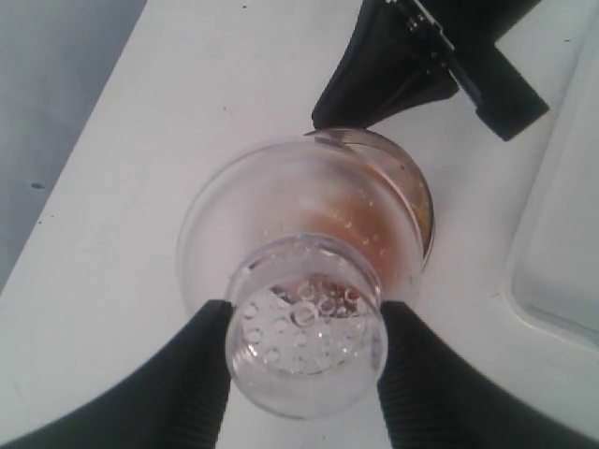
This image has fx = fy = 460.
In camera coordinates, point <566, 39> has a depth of 35.7 cm.
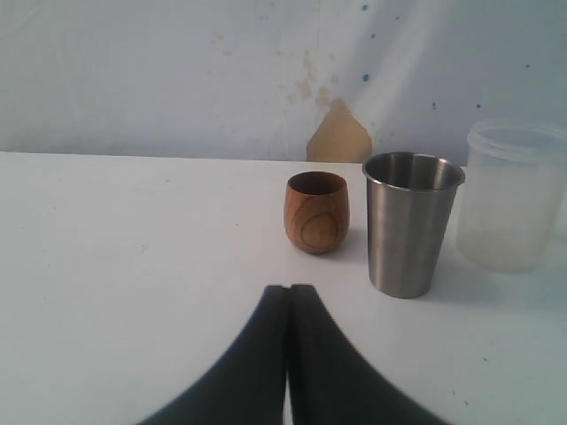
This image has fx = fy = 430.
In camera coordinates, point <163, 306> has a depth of 41.8 cm.
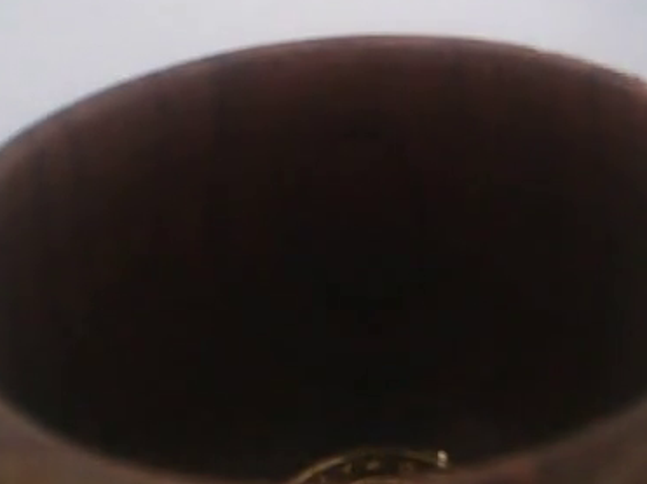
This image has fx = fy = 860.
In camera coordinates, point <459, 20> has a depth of 43.7 cm.
